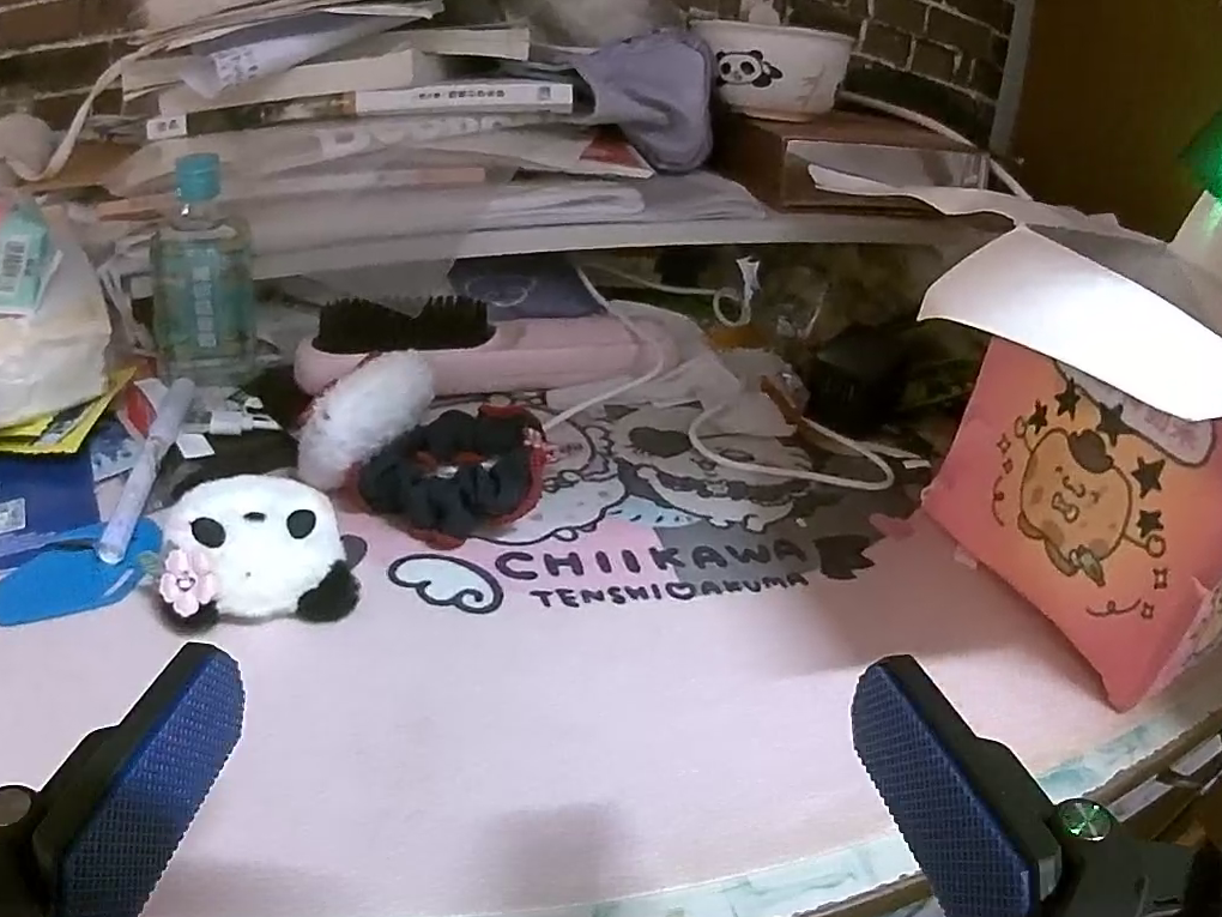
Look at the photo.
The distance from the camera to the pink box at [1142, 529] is 20.1 centimeters.
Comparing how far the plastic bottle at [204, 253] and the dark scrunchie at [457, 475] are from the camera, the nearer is the dark scrunchie.
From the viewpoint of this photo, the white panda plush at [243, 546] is 21.0 centimeters away.
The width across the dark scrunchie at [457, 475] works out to 6.7 centimeters.
